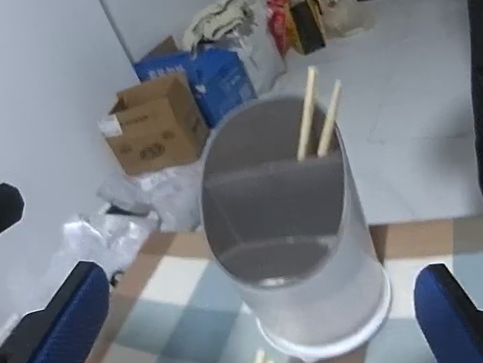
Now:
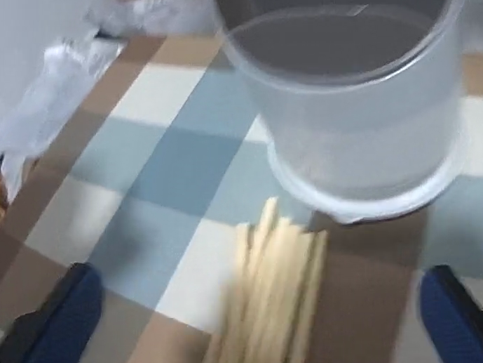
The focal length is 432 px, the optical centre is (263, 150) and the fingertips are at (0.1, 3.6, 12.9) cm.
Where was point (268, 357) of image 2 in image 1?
out of view
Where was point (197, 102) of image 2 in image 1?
[204, 287]
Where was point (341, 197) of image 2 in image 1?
[306, 346]
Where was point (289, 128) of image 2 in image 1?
[264, 309]
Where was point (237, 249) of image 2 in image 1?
out of view
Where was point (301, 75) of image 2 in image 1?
[264, 282]
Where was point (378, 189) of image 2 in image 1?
[330, 338]
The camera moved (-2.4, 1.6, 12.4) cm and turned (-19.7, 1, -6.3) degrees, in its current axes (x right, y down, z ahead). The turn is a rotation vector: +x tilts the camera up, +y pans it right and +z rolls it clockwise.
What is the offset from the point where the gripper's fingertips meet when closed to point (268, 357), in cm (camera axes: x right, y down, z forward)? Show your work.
In image 1: out of view, so can't triangulate
Depth by eye ~ 19.0 cm
Right of the camera ~ 0.2 cm
Down from the camera ~ 9.9 cm
From the fingertips = (right, down, depth) - fingertips = (0.2, 9.9, 19.0) - (0.1, 3.6, 12.9) = (0.1, 6.3, 6.1) cm
Would the fingertips close on that exact spot? no
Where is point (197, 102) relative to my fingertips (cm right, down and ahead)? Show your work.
In image 1: (204, 287)
Lens distortion: too large to triangulate
Depth by eye ~ 32.2 cm
Right of the camera = (x - centre x) * depth / focal length = (197 - 263) * 32.2 / 432 = -4.9 cm
Down from the camera = (y - centre y) * depth / focal length = (102 - 150) * 32.2 / 432 = -3.6 cm
From the fingertips = (right, down, depth) - fingertips = (-4.9, -3.6, 32.2) - (0.1, 3.6, 12.9) = (-5.0, -7.2, 19.3) cm
Would the fingertips close on that exact spot? no
